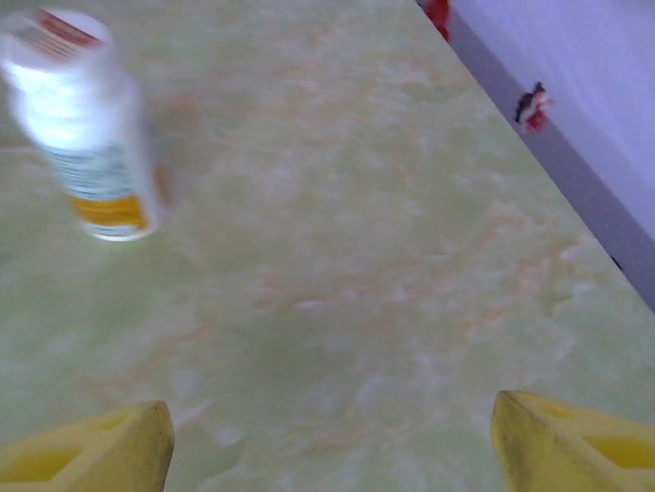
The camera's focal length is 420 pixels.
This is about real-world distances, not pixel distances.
dist the spot at pixel (82, 317) to the spot at pixel (521, 398) - 21 cm.
estimated depth of the spot at pixel (82, 317) - 21 cm.
depth to the spot at pixel (565, 134) - 37 cm.
the spot at pixel (125, 285) or the spot at pixel (521, 398) in front - The spot at pixel (521, 398).
depth reading for the spot at pixel (142, 367) - 20 cm.
the spot at pixel (15, 26) depth value - 16 cm.
